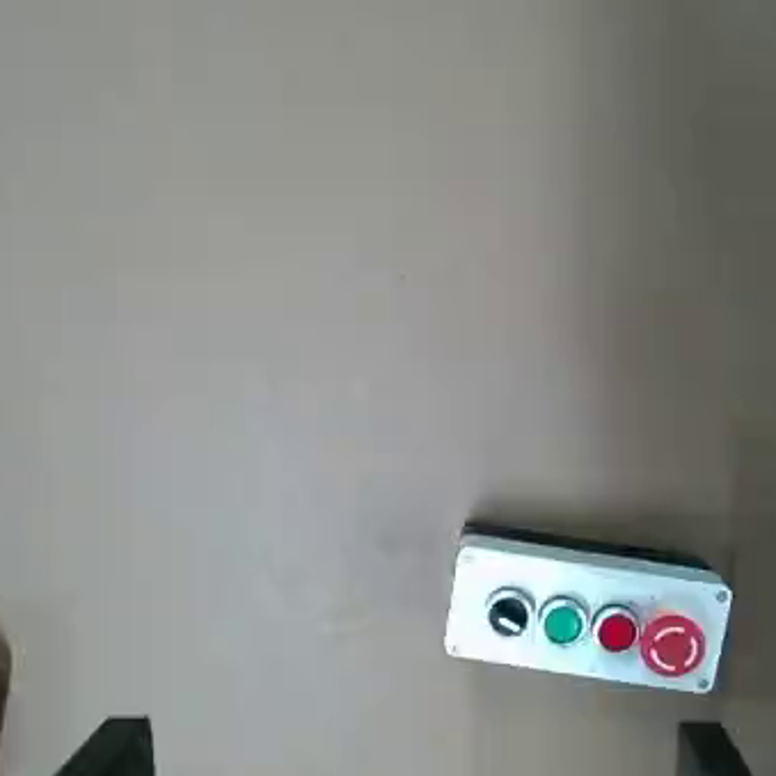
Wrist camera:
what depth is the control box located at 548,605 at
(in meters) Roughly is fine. About 0.54 meters from the camera.
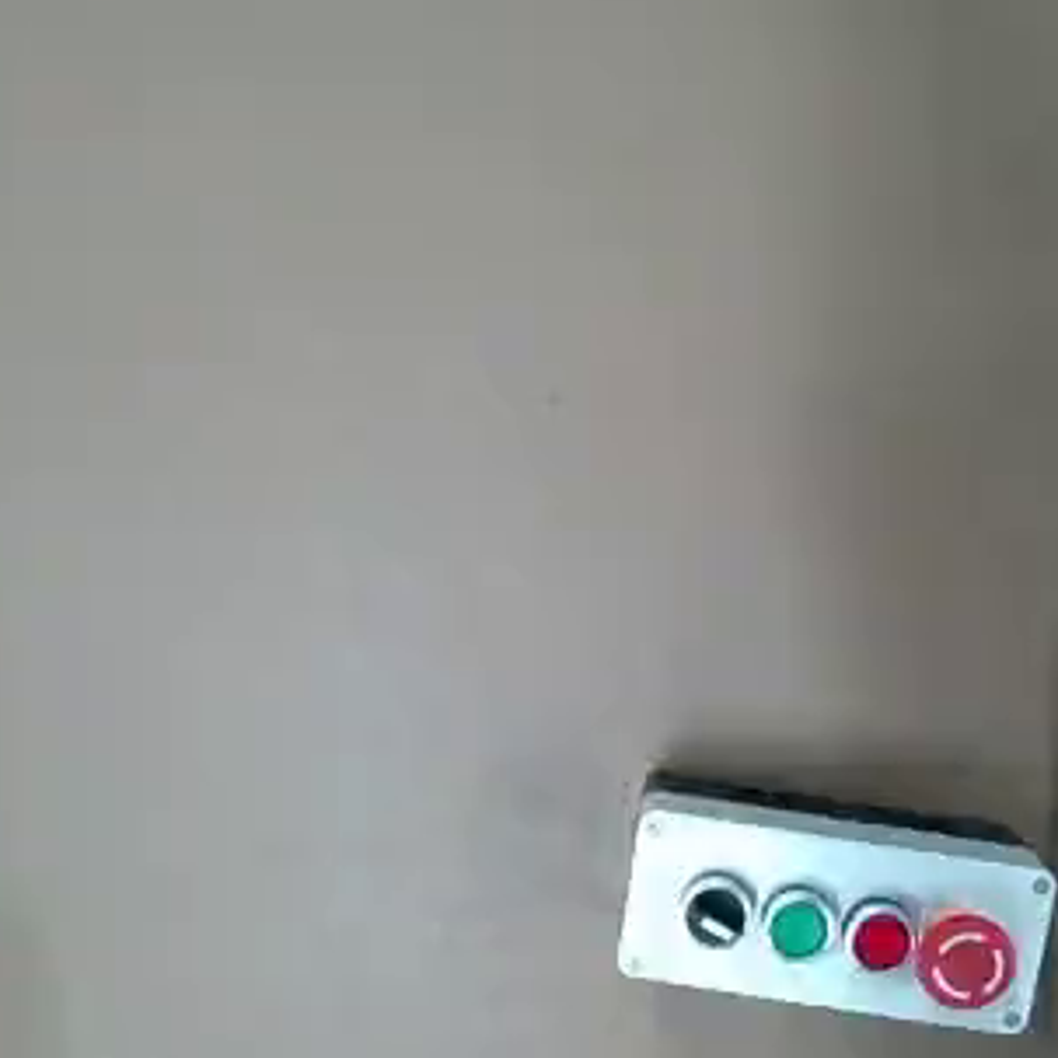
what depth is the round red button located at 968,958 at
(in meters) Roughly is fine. About 0.53 meters from the camera.
